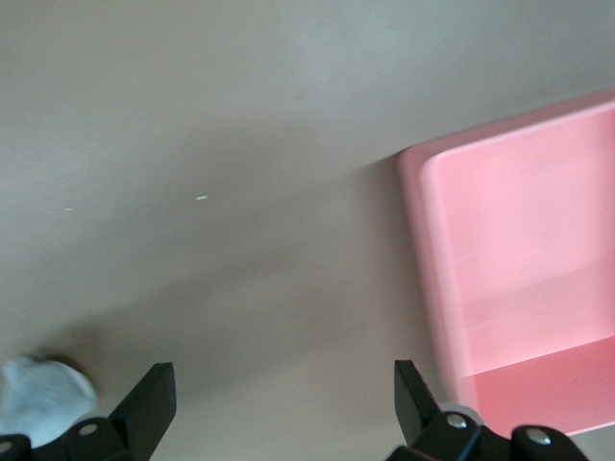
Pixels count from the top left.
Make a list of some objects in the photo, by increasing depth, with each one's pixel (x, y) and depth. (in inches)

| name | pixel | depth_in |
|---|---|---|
| pink plastic bin | [513, 220] | 15.8 |
| light blue cloth | [40, 401] | 16.3 |

